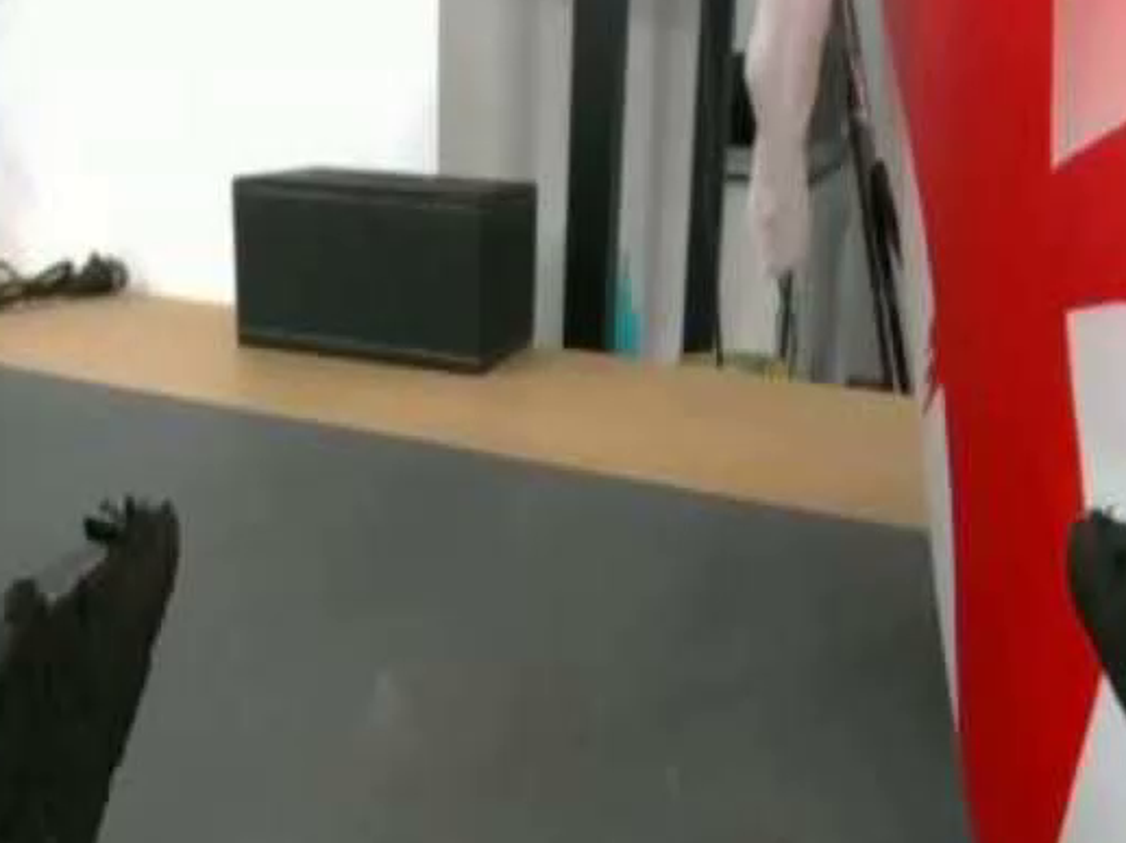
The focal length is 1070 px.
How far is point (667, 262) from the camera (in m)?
1.44
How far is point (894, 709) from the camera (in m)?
0.38
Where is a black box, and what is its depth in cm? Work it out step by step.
Location: (384, 269)
Edge pixels: (234, 260), (534, 278)
Size in pixels = √((534 - 234)² + (278 - 260)²) = 301 px
Physical size ≈ 22.5 cm
Distance from the camera = focal length × physical size / size in pixels = 1070 × 22.5 / 301 = 80.0 cm
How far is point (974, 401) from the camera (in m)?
0.23
